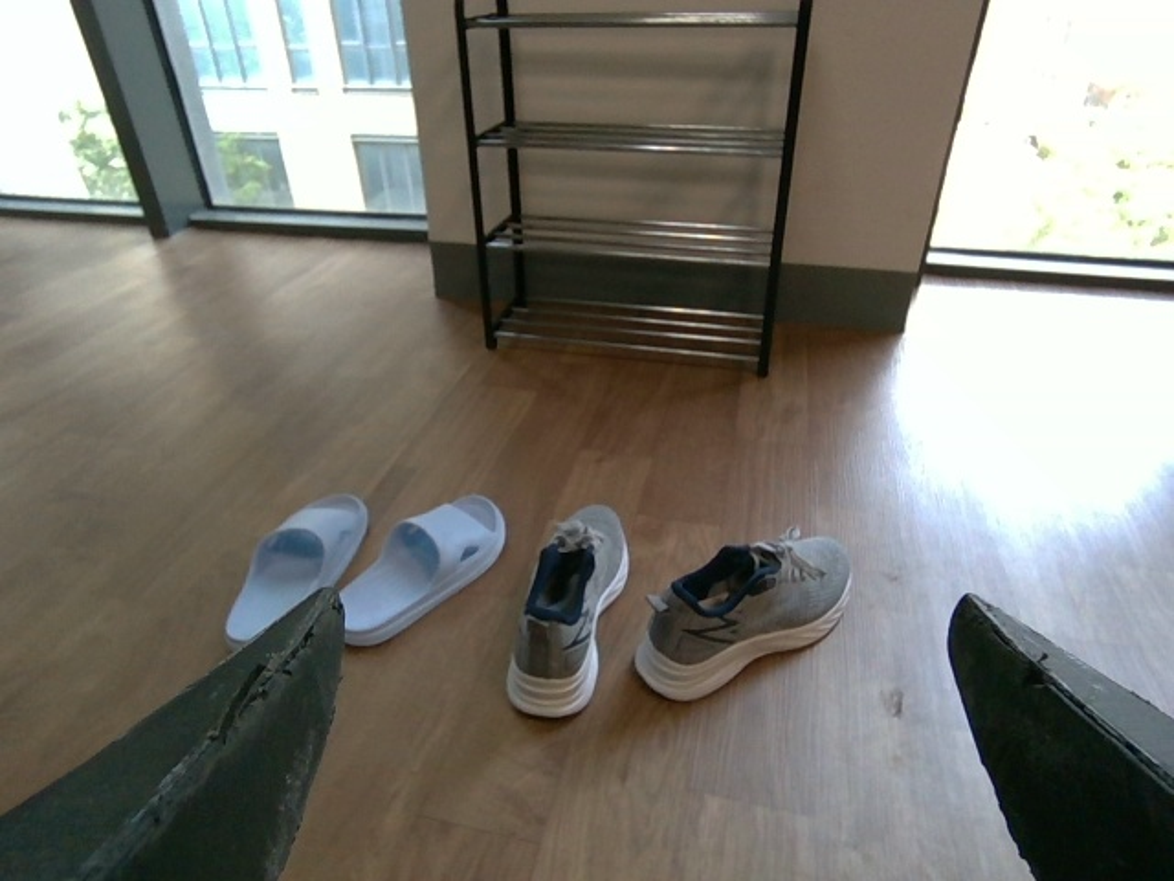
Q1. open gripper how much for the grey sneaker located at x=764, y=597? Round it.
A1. About 10 centimetres across.

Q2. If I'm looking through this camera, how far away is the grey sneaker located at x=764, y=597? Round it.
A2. Depth: 69 centimetres.

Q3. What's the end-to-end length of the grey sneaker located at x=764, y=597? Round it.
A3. close to 24 centimetres

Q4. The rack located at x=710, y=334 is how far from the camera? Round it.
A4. 139 centimetres.

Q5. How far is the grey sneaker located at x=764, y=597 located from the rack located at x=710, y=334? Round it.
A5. Close to 79 centimetres.

